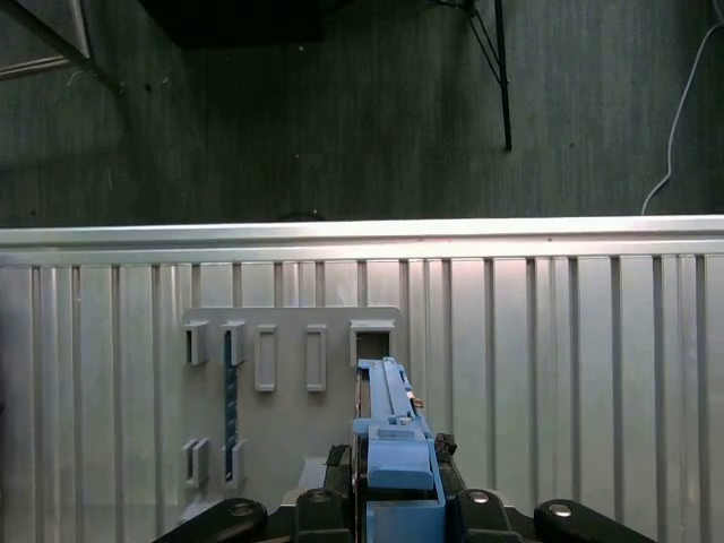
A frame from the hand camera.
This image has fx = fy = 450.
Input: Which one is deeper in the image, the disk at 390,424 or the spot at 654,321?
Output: The spot at 654,321
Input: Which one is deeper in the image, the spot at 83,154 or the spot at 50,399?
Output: The spot at 83,154
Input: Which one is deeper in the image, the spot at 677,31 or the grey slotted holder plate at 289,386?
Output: The spot at 677,31
